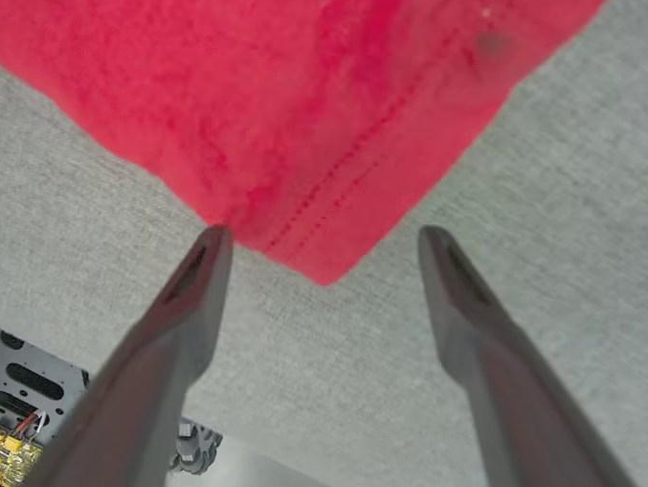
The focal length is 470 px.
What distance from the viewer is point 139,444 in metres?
0.064

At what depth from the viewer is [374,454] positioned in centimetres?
18.0

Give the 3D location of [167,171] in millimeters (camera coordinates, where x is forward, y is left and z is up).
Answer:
(117, 40, 18)

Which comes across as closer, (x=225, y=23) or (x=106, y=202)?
(x=225, y=23)

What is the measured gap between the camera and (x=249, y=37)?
10.0 cm

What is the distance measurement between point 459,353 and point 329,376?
8.1 centimetres

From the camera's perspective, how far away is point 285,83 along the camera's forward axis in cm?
10.4

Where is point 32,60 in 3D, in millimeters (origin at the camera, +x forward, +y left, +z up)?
(107, 70, 43)

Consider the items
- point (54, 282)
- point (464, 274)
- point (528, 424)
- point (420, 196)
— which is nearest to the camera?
point (528, 424)

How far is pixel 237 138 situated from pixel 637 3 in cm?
9.2

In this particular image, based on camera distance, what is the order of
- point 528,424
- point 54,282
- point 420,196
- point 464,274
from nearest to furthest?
point 528,424
point 464,274
point 420,196
point 54,282

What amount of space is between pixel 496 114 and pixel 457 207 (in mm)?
25

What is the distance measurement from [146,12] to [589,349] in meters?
0.151

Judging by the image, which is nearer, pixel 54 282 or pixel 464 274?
pixel 464 274

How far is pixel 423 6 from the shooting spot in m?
0.092

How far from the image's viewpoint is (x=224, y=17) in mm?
98

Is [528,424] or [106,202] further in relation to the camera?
[106,202]

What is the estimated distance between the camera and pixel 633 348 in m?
0.142

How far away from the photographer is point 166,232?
5.22 inches

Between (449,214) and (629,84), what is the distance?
0.049 metres

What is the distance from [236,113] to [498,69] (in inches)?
2.32

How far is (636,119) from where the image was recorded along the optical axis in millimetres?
107

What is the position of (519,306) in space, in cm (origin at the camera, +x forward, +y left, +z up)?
(13.7, -5.6, -1.8)
